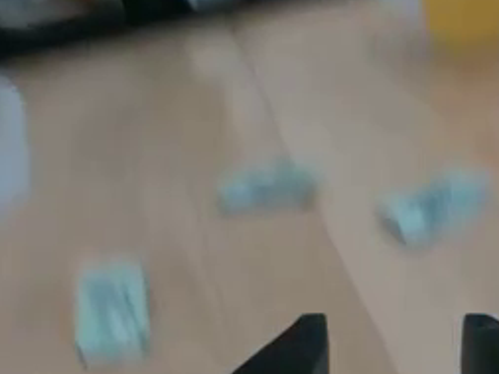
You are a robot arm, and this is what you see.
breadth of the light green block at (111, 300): 35 millimetres
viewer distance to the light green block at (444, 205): 337 millimetres
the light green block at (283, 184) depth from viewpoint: 373 millimetres
